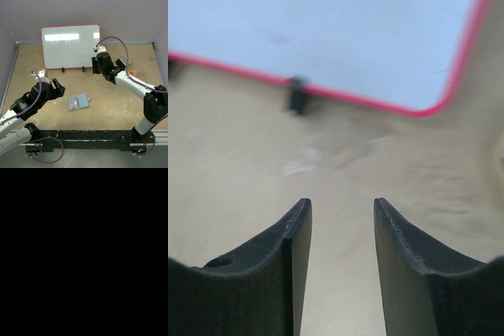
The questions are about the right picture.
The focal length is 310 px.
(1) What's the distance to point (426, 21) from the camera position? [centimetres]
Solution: 21.2 centimetres
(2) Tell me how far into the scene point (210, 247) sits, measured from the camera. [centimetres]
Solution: 30.3 centimetres
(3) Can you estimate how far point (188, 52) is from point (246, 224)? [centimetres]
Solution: 17.0 centimetres
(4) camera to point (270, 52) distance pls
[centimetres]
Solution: 26.2 centimetres
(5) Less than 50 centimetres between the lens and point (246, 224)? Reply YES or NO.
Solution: YES
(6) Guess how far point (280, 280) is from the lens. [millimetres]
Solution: 78 millimetres
